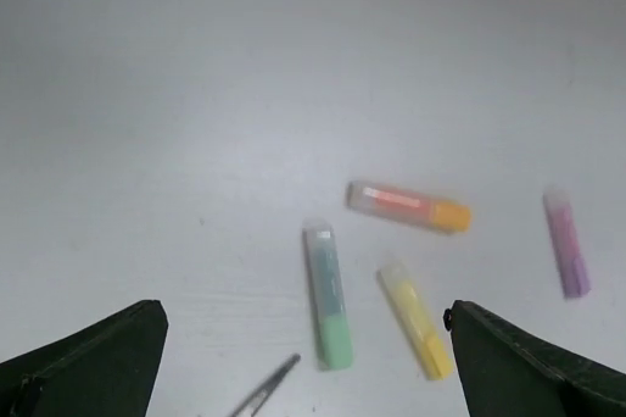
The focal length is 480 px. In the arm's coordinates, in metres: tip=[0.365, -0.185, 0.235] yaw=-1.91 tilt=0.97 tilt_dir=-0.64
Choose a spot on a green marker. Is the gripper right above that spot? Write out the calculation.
Green marker: at (319, 239)
Spot straight below the gripper: (198, 286)
Error right in the picture ≈ 0.096 m
Error up in the picture ≈ 0.036 m
Picture right, in the arm's axes = (cos(yaw), sin(yaw)) = (cos(-1.91), sin(-1.91)) = (-0.333, -0.943)
Picture up, in the arm's axes = (-sin(yaw), cos(yaw)) = (0.943, -0.333)
Move = error right · picture right + error up · picture up = 0.096 · (-0.333, -0.943) + 0.036 · (0.943, -0.333) = (0.002, -0.103) m
Goal = tip + move = (0.365, -0.185) + (0.002, -0.103) = (0.367, -0.288) m
Length of the move = √(0.002² + (-0.103)²) = 0.103 m
Lined up (within 0.02 m)? 0.103 ≥ 0.02, so no
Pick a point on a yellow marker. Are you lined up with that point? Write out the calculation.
Yellow marker: at (401, 290)
Spot straight below the gripper: (198, 286)
Error right in the picture ≈ 0.173 m
Error up in the picture ≈ -0.007 m
Picture right, in the arm's axes = (cos(yaw), sin(yaw)) = (cos(-1.91), sin(-1.91)) = (-0.333, -0.943)
Picture up, in the arm's axes = (-sin(yaw), cos(yaw)) = (0.943, -0.333)
Move = error right · picture right + error up · picture up = 0.173 · (-0.333, -0.943) + (-0.007) · (0.943, -0.333) = (-0.064, -0.161) m
Goal = tip + move = (0.365, -0.185) + (-0.064, -0.161) = (0.301, -0.346) m
Length of the move = √((-0.064)² + (-0.161)²) = 0.173 m
Lined up (within 0.02 m)? 0.173 ≥ 0.02, so no
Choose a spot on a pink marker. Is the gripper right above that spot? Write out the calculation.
Pink marker: at (571, 266)
Spot straight below the gripper: (198, 286)
Error right in the picture ≈ 0.377 m
Error up in the picture ≈ 0.013 m
Picture right, in the arm's axes = (cos(yaw), sin(yaw)) = (cos(-1.91), sin(-1.91)) = (-0.333, -0.943)
Picture up, in the arm's axes = (-sin(yaw), cos(yaw)) = (0.943, -0.333)
Move = error right · picture right + error up · picture up = 0.377 · (-0.333, -0.943) + 0.013 · (0.943, -0.333) = (-0.113, -0.360) m
Goal = tip + move = (0.365, -0.185) + (-0.113, -0.360) = (0.252, -0.545) m
Length of the move = √((-0.113)² + (-0.360)²) = 0.377 m
Lined up (within 0.02 m)? 0.377 ≥ 0.02, so no
